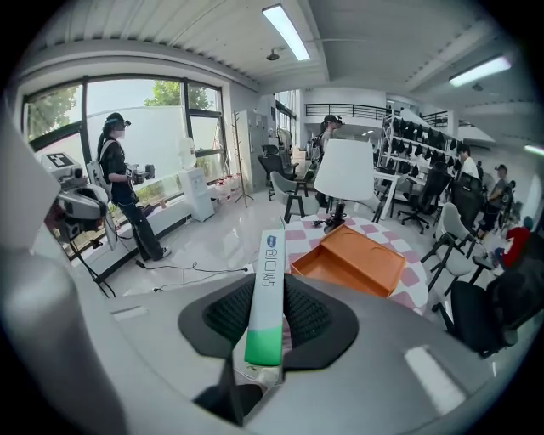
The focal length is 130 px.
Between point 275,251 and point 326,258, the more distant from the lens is point 326,258.
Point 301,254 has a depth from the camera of forty-four centimetres.
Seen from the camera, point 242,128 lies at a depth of two hundred forty-two centimetres.
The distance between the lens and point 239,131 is two hundred forty-seven centimetres.
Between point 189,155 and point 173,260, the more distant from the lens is point 189,155.
